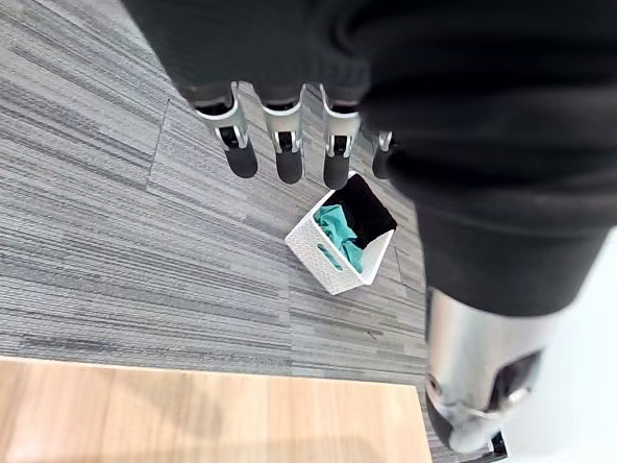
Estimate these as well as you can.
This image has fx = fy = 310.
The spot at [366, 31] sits 42 millimetres from the camera.
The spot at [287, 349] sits 726 millimetres from the camera.
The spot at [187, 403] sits 134 millimetres from the camera.
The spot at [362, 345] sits 893 millimetres from the camera.
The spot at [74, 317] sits 490 millimetres from the camera.
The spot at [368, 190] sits 1046 millimetres from the camera.
